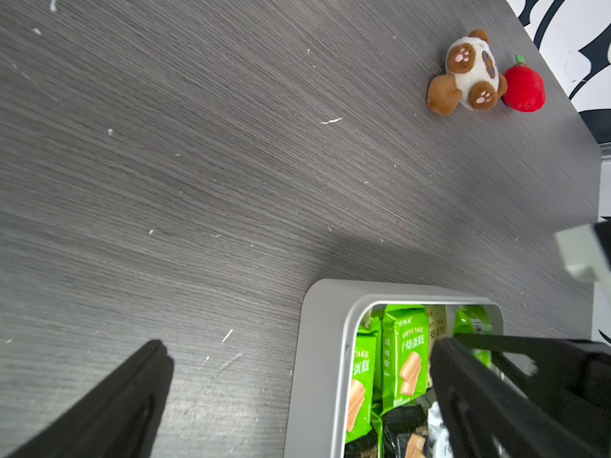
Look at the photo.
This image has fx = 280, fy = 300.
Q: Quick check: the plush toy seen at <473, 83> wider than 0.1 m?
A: no
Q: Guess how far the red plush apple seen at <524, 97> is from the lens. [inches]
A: 15 in
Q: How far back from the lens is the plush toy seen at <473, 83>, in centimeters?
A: 30 cm
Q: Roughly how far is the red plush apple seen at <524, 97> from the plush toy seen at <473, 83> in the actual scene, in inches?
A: 5 in
